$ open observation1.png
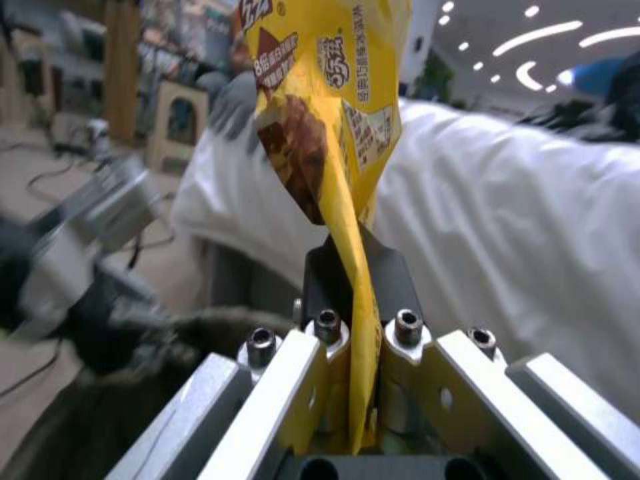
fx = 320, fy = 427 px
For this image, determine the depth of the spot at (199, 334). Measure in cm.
about 24.9 centimeters
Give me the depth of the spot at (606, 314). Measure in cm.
about 36.6 centimeters
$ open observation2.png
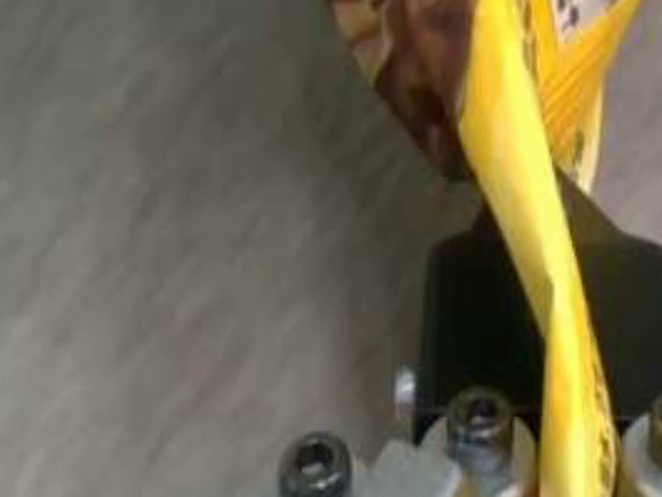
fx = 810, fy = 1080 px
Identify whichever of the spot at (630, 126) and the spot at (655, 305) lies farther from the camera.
the spot at (630, 126)
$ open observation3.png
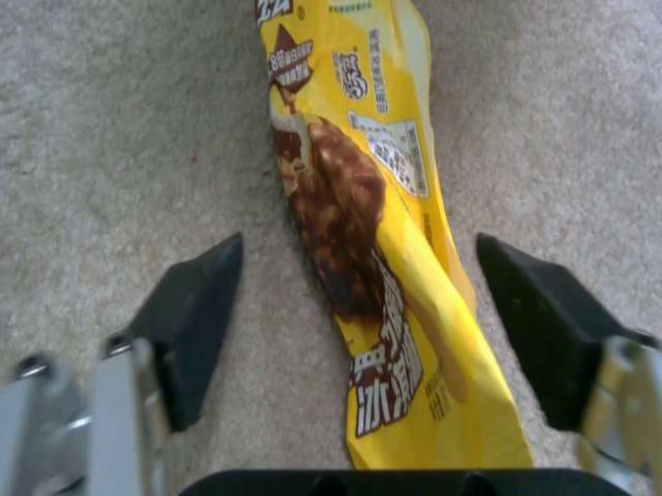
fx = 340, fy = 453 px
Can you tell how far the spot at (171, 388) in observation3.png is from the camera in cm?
about 8.1 centimeters
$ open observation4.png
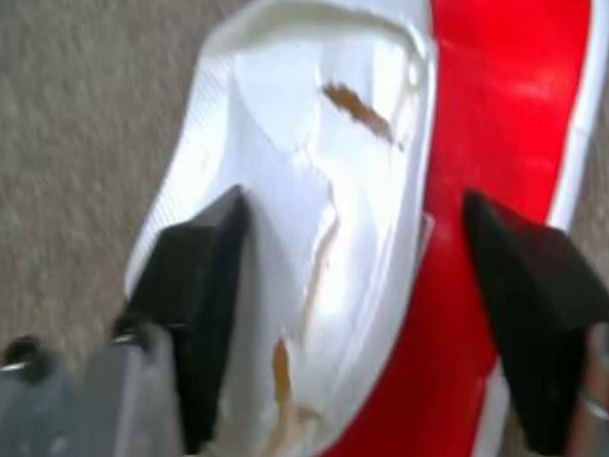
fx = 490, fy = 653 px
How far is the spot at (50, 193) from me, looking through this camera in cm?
about 16.4 centimeters
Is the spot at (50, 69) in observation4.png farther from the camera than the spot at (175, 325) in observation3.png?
yep
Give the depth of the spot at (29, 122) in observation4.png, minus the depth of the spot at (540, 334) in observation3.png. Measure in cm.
7.1 centimeters
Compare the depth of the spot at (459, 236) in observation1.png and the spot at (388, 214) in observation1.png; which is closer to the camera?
the spot at (459, 236) in observation1.png
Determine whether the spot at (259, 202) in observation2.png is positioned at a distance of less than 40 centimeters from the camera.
yep
